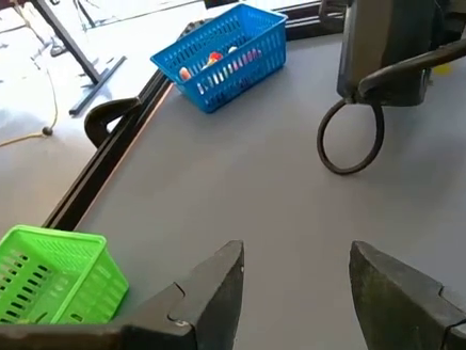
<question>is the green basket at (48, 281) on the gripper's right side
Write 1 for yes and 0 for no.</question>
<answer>0</answer>
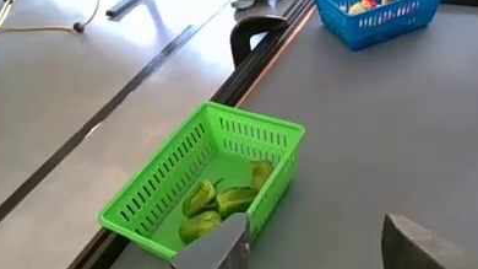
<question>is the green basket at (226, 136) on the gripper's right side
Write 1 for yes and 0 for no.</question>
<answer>0</answer>
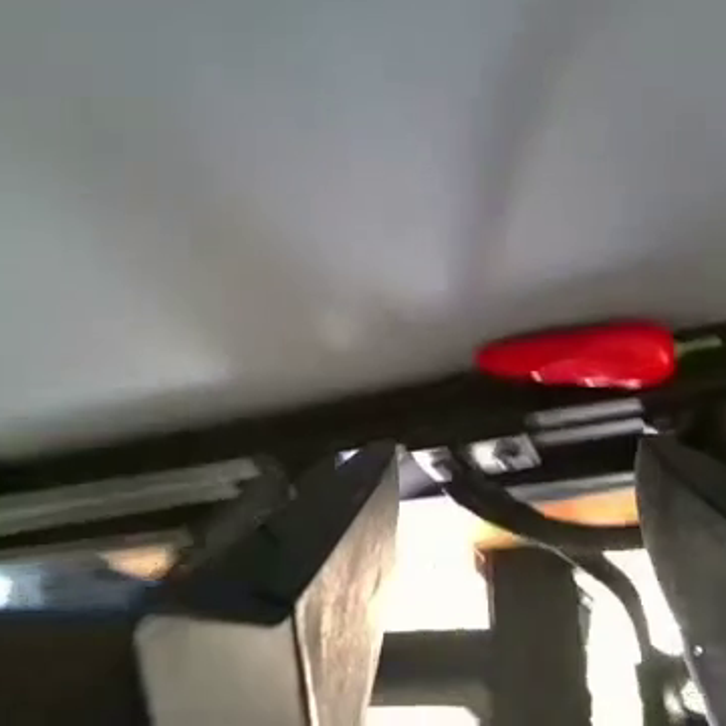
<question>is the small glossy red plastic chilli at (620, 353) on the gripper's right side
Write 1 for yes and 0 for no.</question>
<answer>1</answer>
